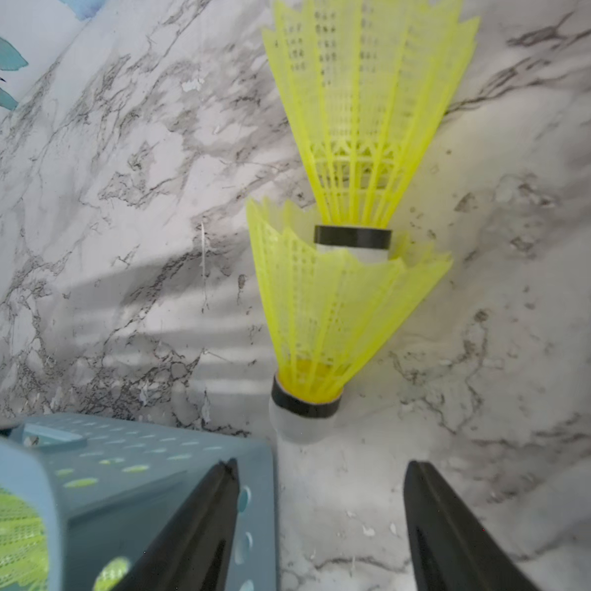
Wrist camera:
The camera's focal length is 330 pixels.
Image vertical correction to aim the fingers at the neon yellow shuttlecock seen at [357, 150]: Up
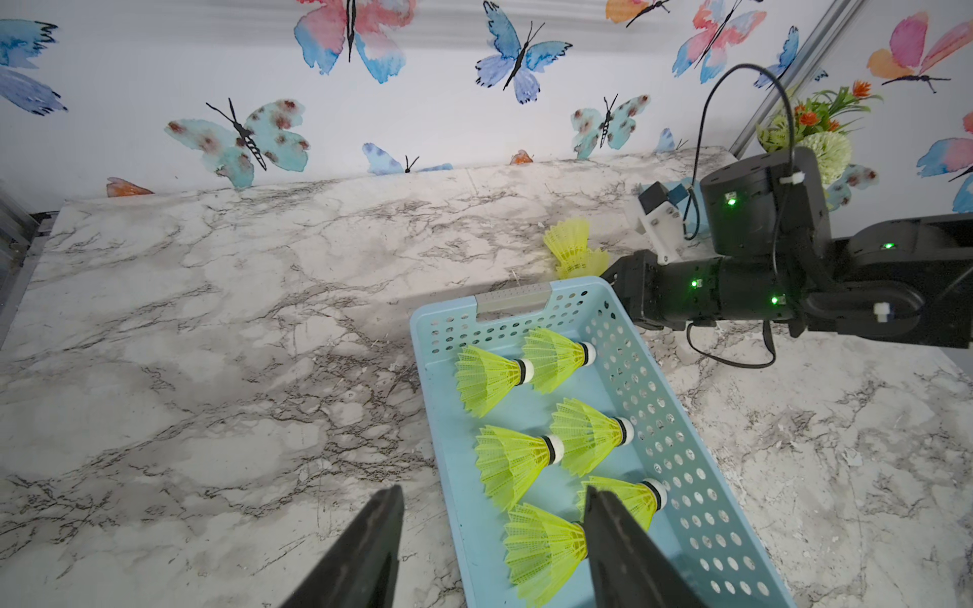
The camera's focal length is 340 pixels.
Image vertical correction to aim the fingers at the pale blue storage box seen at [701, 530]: Down
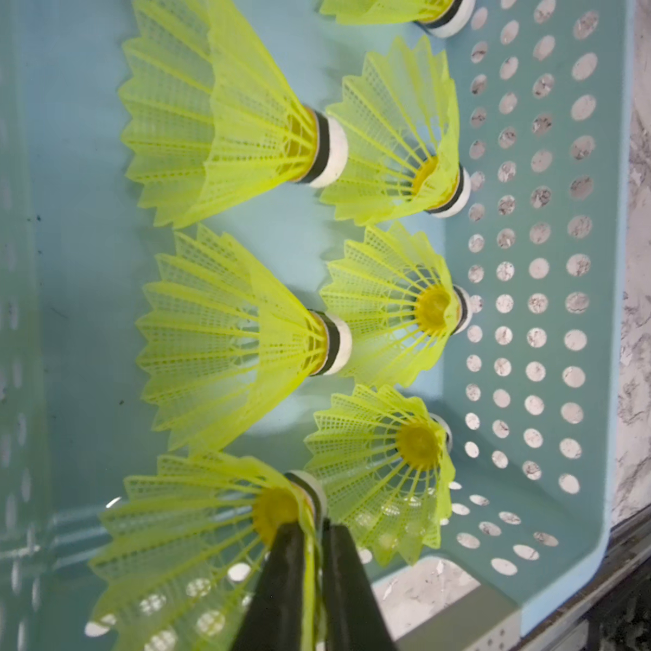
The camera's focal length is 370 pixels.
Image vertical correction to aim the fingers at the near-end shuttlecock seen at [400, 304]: Up
